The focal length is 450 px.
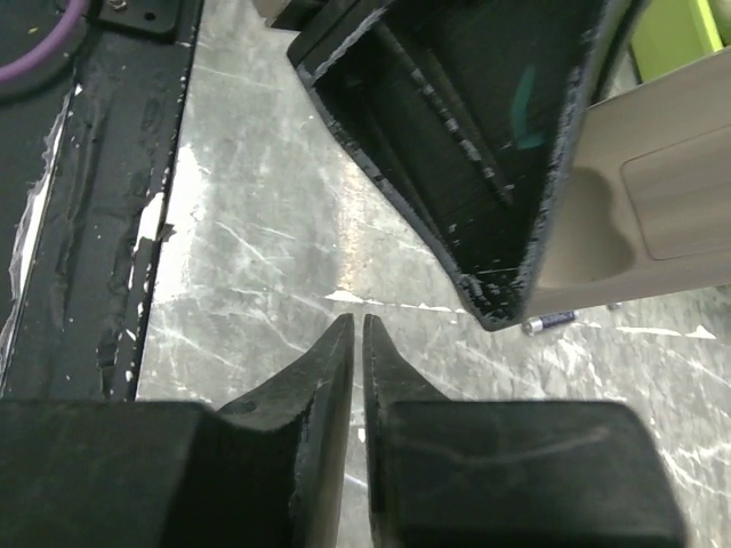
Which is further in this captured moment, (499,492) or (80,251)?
(80,251)

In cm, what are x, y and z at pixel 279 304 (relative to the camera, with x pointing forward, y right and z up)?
(28.3, -6.0, -2.1)

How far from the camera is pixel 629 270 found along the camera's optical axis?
10.4 cm

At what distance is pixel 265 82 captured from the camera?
308 mm

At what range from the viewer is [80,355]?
248 millimetres

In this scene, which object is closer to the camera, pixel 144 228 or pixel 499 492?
pixel 499 492

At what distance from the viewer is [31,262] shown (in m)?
0.249

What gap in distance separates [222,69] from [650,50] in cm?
34.7

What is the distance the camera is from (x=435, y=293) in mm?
312

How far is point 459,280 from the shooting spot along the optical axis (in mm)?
120

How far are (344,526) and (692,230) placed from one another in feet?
0.314

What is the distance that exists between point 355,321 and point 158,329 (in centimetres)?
11.9

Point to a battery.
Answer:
(552,322)

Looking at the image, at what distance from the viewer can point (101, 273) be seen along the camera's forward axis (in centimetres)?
25.9

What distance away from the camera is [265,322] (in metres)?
0.279

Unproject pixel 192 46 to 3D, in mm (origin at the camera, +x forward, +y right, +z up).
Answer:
(298, -122, 151)

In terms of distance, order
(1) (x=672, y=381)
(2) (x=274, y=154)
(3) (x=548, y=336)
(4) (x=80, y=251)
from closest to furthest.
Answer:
(4) (x=80, y=251) < (2) (x=274, y=154) < (3) (x=548, y=336) < (1) (x=672, y=381)

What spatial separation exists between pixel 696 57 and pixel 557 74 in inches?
13.42
